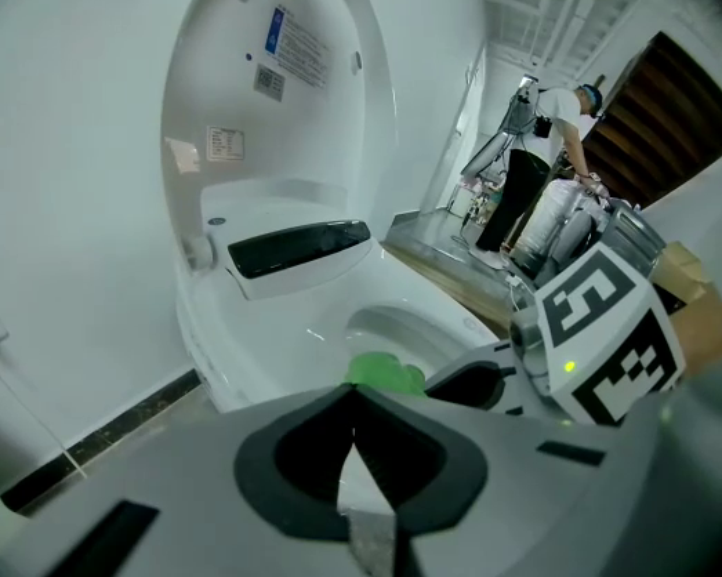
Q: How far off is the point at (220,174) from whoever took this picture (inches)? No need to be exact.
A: 7
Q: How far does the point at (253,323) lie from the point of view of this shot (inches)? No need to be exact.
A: 7
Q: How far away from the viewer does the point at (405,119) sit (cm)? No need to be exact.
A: 81
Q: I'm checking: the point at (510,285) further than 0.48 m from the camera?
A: yep
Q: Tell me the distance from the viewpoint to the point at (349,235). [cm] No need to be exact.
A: 34
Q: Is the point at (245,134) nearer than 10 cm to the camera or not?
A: nope
